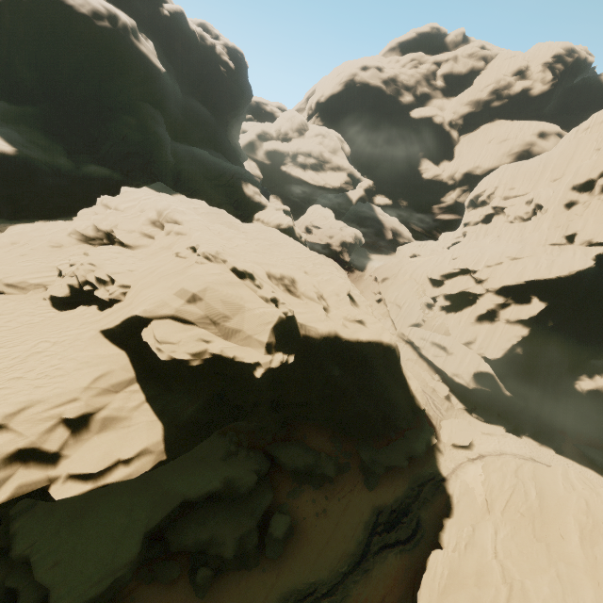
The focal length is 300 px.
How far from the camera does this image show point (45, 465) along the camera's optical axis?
981 cm

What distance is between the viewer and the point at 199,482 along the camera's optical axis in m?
21.4

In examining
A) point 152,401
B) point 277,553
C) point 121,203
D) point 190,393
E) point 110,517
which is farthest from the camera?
point 121,203

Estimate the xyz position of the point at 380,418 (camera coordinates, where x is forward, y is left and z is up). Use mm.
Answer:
(25797, -6731, -10037)

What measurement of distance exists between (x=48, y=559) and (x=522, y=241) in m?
56.9

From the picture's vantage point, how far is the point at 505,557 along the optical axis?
17.8 m

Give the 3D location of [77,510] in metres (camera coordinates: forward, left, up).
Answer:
(18.38, 13.64, -12.72)

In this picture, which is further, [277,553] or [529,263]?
[529,263]

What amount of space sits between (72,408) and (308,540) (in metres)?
20.0

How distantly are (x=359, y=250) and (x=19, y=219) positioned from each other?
61.0 m

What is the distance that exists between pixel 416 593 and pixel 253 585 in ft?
35.5

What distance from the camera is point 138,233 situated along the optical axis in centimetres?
2264

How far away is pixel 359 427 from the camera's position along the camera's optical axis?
85.1ft

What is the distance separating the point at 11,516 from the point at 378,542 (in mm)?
24067

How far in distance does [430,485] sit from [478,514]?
3849 mm

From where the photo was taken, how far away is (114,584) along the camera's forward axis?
16.0m

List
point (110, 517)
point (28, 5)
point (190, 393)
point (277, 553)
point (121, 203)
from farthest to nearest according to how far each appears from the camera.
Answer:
1. point (28, 5)
2. point (121, 203)
3. point (277, 553)
4. point (110, 517)
5. point (190, 393)

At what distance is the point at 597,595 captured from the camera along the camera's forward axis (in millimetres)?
13953

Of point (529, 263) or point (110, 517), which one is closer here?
point (110, 517)

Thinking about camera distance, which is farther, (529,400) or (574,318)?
(529,400)

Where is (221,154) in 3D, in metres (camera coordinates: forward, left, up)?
(55.88, 14.75, 27.33)

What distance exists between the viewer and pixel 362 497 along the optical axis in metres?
24.9

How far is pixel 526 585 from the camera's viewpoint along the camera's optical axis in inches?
575
